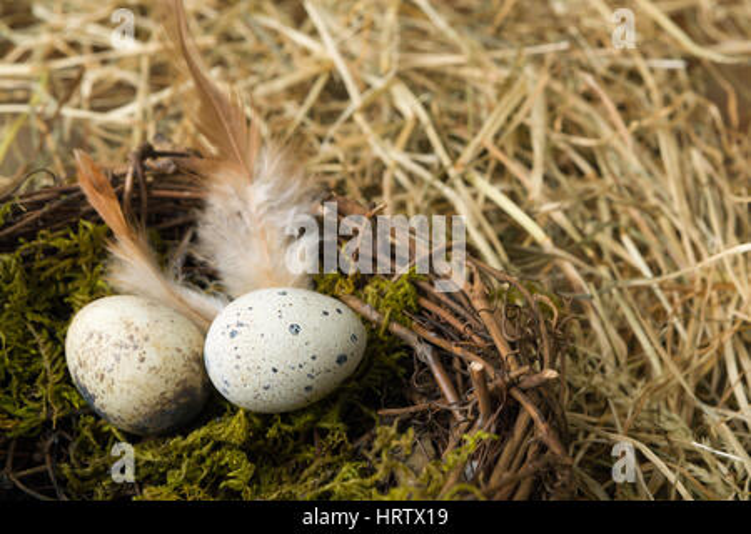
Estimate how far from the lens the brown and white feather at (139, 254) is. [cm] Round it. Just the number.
22
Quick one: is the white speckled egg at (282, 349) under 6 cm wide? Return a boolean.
True
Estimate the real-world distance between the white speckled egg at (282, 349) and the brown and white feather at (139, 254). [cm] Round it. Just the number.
4
